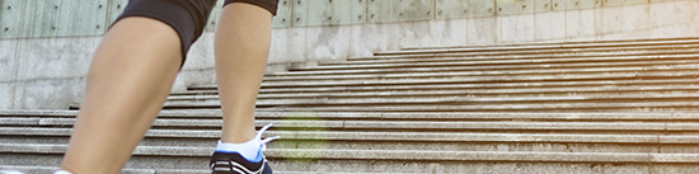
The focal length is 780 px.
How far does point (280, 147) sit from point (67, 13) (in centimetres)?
744

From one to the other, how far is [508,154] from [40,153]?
2.55 m

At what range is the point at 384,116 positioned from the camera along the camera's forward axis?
5.71 meters

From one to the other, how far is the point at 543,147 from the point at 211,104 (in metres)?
3.99

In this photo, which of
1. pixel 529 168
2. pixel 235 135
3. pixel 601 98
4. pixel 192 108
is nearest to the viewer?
pixel 235 135

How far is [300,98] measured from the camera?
24.6ft

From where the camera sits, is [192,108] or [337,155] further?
[192,108]

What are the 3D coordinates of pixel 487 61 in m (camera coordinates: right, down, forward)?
(1.67, -0.31, 9.24)

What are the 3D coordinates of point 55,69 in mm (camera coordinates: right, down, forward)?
(-3614, -239, 10488)

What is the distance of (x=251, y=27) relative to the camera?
1924mm

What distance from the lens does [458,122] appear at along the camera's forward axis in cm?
522

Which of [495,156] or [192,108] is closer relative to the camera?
[495,156]

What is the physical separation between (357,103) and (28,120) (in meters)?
2.57

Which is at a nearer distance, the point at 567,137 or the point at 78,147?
the point at 78,147

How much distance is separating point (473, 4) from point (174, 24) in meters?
13.4

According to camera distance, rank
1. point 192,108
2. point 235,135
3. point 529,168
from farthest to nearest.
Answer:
point 192,108 > point 529,168 > point 235,135

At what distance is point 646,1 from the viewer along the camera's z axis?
15.4 meters

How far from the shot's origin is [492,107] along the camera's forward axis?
6.31m

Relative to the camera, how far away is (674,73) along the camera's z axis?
7115 mm

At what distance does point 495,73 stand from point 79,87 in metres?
5.53

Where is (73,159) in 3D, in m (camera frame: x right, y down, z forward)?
(-0.35, 0.09, 1.10)

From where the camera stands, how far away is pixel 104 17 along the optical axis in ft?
36.2

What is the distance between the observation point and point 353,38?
12.9 metres
